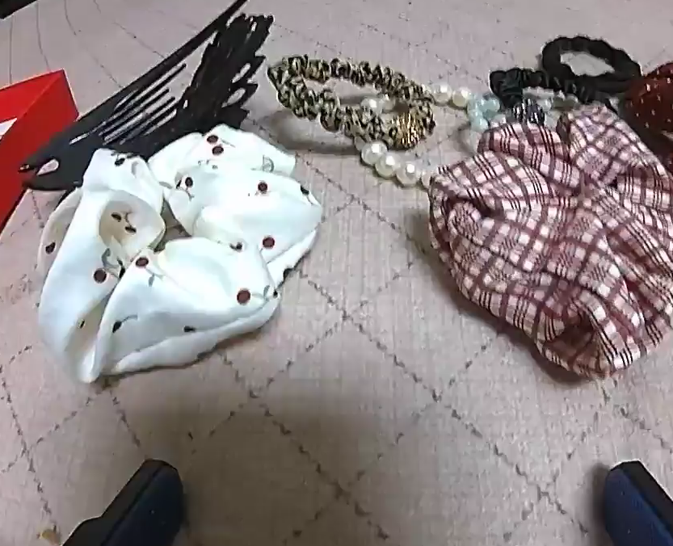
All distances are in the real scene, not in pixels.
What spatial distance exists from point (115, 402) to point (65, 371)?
0.021 m

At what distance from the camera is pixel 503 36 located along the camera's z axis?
0.235m

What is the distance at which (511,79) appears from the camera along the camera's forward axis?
0.592 ft

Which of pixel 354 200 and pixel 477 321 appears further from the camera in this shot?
pixel 354 200

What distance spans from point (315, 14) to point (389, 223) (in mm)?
186

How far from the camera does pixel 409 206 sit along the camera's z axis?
0.501 ft

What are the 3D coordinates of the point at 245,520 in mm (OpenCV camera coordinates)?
(-20, 51, 93)

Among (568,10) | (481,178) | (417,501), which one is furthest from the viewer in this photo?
(568,10)

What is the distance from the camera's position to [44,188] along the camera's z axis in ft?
0.497

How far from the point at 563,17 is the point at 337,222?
22.9cm

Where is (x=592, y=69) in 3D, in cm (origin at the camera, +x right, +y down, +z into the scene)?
(12.6, -10.7, 21.3)

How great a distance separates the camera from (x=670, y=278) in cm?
9.6

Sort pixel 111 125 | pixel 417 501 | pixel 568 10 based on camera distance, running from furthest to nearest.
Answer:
1. pixel 568 10
2. pixel 111 125
3. pixel 417 501

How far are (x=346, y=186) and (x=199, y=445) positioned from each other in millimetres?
93

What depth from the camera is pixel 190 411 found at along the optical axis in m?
0.111

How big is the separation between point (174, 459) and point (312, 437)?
0.032m

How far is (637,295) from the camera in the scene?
0.316 feet

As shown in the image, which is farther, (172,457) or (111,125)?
(111,125)

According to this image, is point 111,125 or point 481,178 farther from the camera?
point 111,125

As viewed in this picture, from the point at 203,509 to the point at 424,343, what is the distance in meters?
0.065

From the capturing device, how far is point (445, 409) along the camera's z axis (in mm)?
106

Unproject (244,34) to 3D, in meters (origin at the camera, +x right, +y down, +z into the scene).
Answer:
(-0.033, -0.083, 0.157)

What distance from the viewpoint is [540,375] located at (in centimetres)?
11.0
